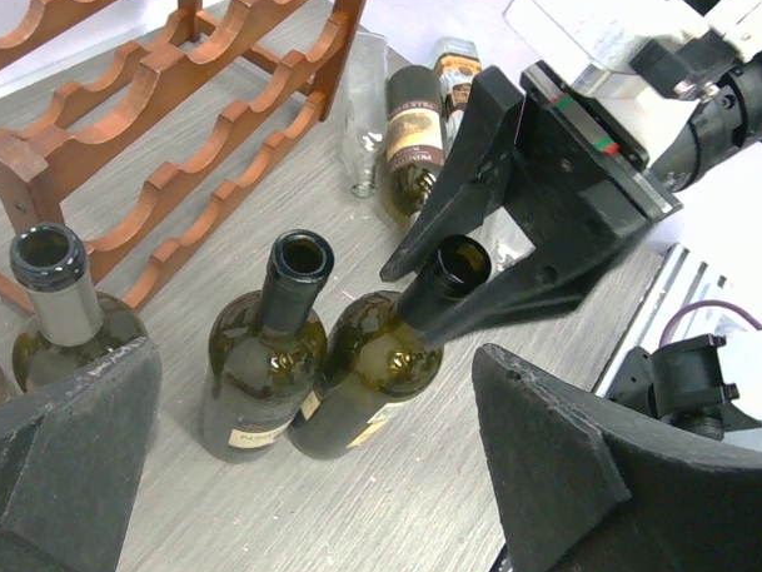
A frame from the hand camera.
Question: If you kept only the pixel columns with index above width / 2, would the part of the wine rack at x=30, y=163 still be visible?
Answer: no

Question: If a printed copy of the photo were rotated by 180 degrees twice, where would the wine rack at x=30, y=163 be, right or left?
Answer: left

